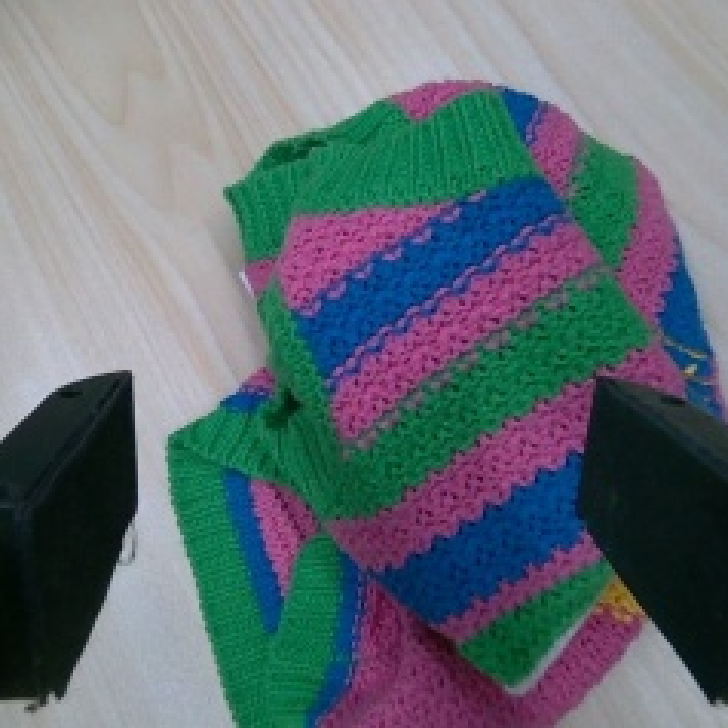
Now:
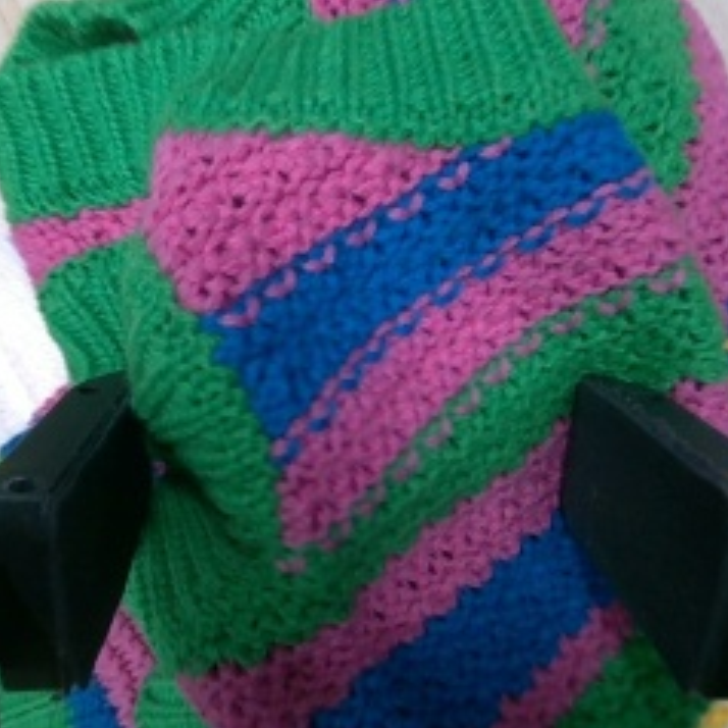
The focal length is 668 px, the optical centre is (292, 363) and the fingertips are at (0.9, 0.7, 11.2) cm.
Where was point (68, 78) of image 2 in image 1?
[276, 180]
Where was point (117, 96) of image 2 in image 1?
[297, 188]
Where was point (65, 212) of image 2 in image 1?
[274, 255]
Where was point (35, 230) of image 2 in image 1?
[258, 267]
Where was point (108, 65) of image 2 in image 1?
[294, 171]
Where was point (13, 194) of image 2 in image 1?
[250, 246]
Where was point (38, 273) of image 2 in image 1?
[256, 295]
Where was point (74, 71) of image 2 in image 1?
[278, 176]
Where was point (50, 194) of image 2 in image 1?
[267, 245]
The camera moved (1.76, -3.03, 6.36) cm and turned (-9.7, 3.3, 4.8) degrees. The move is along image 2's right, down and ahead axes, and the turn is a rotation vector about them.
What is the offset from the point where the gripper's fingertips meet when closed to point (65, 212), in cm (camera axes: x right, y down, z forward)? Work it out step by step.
Match in image 1: (274, 255)
Lens distortion: small
Corrected for the turn = (274, 255) rotated by (9.7, -3.3, -4.8) degrees = (219, 138)
Disparity in x = 219 − 65 = 154 px
Pixels from centre = 219 − 292 = -73 px
Depth = (focal length × move right − pixels from centre × move ahead) / disparity = (668 × 1.76 − (-73) × 6.36) / 154 = (1175.68 − (-464.28)) / 154 = 1639.96 / 154 = 10.6 cm
Right of the camera = (x − centre x) × depth / focal length = (65 − 292) × 10.6 / 668 = -3.6 cm
Down from the camera = (y − centre y) × depth / focal length = (212 − 363) × 10.6 / 668 = -2.4 cm
Offset = (right, down, depth) − fingertips = (-3.6, -2.4, 10.6) − (0.9, 0.7, 11.2) = (-4.5, -3.1, -0.6) cm
Would the fingertips close on that exact spot? no
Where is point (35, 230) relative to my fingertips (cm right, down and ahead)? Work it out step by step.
Match in image 1: (258, 267)
Lens distortion: small
Corrected for the turn = (258, 267) rotated by (9.7, -3.3, -4.8) degrees = (204, 152)
Disparity in x = 204 − 35 = 169 px
Pixels from centre = 204 − 292 = -88 px
Depth = (focal length × move right − pixels from centre × move ahead) / disparity = (668 × 1.76 − (-88) × 6.36) / 169 = (1175.68 − (-559.68)) / 169 = 1735.36 / 169 = 10.3 cm
Right of the camera = (x − centre x) × depth / focal length = (35 − 292) × 10.3 / 668 = -4.0 cm
Down from the camera = (y − centre y) × depth / focal length = (230 − 363) × 10.3 / 668 = -2.1 cm
Offset = (right, down, depth) − fingertips = (-4.0, -2.1, 10.3) − (0.9, 0.7, 11.2) = (-4.9, -2.8, -0.9) cm
Would the fingertips close on that exact spot? no
